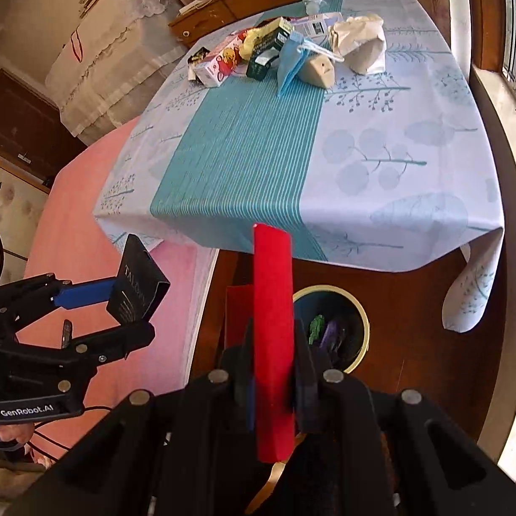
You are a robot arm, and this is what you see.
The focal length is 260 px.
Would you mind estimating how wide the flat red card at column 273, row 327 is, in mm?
14 millimetres.
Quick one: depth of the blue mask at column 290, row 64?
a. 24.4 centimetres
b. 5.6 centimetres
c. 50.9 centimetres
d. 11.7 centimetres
a.
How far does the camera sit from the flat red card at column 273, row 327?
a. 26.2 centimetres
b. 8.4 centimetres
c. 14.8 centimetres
b.
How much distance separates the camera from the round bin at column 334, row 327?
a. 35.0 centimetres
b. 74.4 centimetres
b.
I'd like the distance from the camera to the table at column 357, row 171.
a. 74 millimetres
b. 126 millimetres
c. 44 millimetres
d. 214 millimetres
d.
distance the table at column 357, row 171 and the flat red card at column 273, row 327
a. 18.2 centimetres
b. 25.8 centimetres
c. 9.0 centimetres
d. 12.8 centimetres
a.
